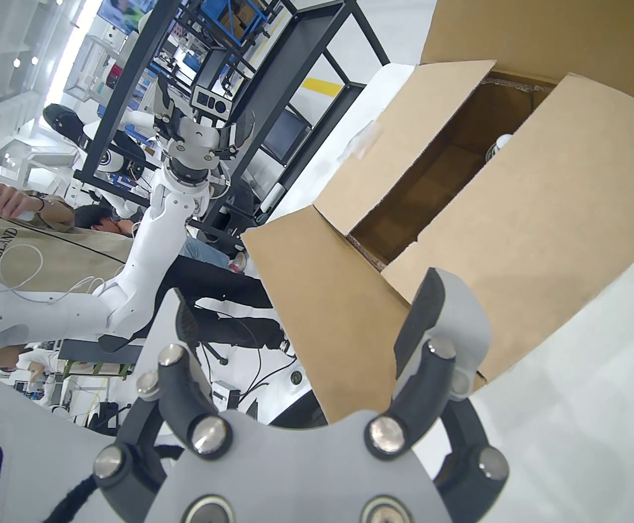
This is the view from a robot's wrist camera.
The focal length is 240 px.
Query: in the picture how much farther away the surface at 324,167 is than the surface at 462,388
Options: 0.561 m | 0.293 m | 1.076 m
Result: 0.561 m
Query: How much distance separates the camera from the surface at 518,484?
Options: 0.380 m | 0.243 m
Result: 0.243 m
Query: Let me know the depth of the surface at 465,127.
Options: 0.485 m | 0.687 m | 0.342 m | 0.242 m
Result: 0.342 m
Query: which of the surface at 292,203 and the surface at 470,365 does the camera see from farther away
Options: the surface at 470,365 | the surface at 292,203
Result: the surface at 292,203
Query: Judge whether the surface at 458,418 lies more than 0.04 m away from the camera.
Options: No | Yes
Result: Yes
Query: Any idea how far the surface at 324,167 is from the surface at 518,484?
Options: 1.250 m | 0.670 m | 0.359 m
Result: 0.670 m
